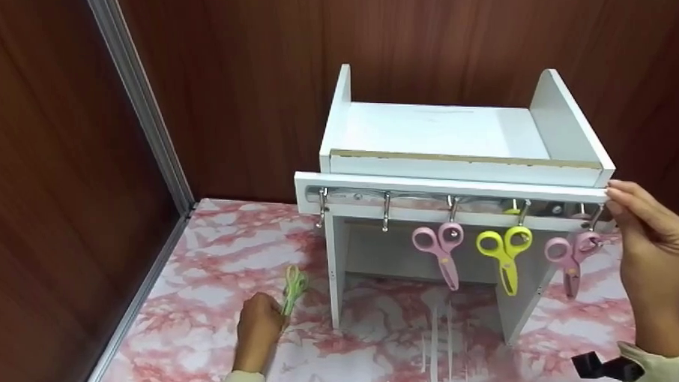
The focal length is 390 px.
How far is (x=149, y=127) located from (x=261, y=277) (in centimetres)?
40.1

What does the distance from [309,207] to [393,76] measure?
362 millimetres

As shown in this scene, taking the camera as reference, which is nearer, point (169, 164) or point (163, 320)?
point (163, 320)

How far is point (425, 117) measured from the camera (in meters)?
0.650

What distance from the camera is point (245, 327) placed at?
2.054 feet

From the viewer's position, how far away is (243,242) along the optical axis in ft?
2.909

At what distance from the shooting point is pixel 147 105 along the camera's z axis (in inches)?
32.35

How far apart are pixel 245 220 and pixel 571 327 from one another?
707mm

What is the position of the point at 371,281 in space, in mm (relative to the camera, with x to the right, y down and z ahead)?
(66, 185, 806)

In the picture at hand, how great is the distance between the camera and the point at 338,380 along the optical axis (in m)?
0.651

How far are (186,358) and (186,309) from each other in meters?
0.100

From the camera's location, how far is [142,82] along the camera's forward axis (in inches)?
31.29

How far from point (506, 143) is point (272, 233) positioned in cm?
54.0

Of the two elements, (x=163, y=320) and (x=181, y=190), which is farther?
(x=181, y=190)

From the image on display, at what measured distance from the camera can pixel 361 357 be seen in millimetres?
682

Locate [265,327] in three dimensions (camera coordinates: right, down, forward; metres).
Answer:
(-0.118, 0.216, 0.614)

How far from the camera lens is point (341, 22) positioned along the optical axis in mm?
676

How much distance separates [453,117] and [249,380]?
506 mm

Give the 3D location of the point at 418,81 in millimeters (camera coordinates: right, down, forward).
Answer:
(144, -200, 736)

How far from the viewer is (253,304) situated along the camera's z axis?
2.138 feet
